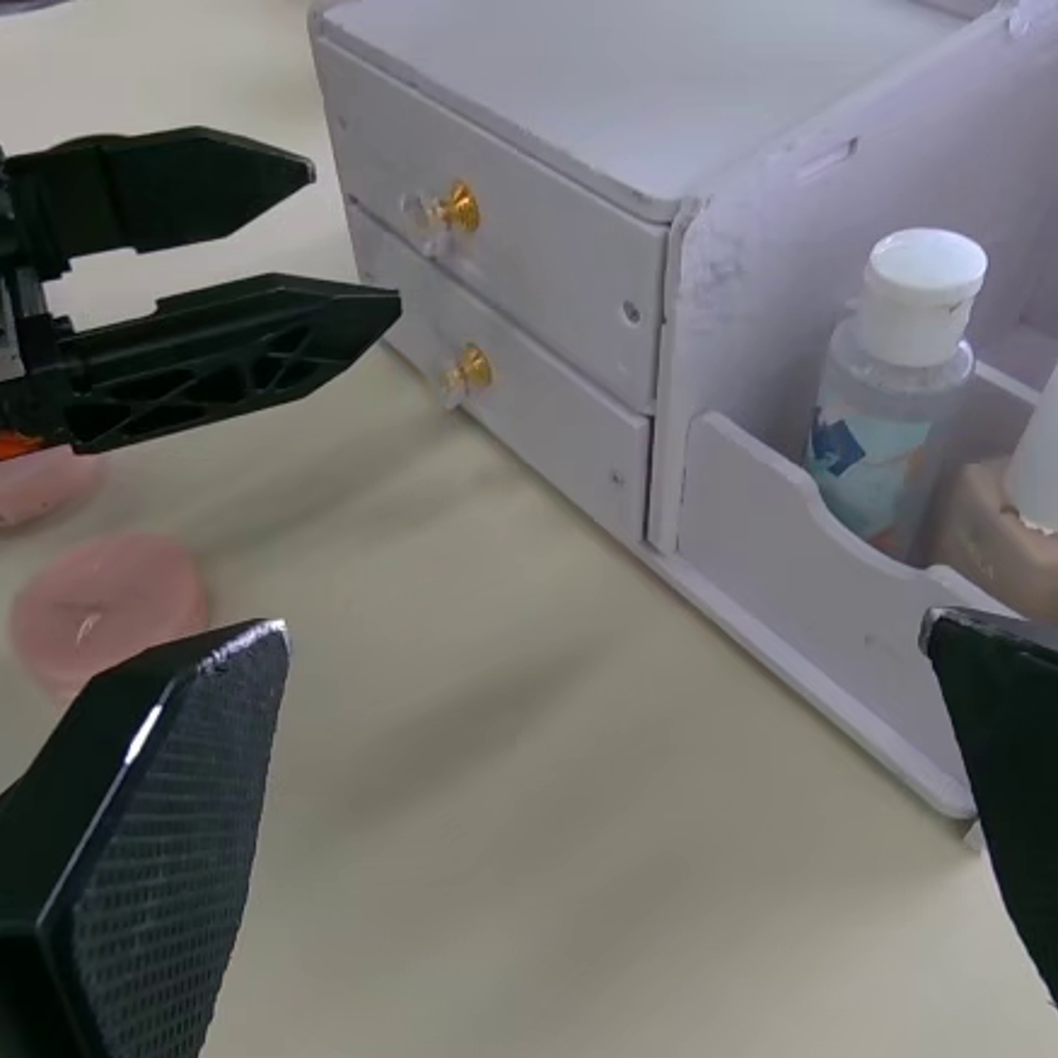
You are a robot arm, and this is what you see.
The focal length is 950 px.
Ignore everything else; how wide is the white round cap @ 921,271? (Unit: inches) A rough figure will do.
1 in
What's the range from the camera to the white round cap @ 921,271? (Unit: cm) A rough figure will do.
19 cm
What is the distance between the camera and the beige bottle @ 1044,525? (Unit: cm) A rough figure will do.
19 cm
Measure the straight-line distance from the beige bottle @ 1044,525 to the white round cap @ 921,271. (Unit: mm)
58 mm
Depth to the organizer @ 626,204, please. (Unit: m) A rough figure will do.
0.21 m
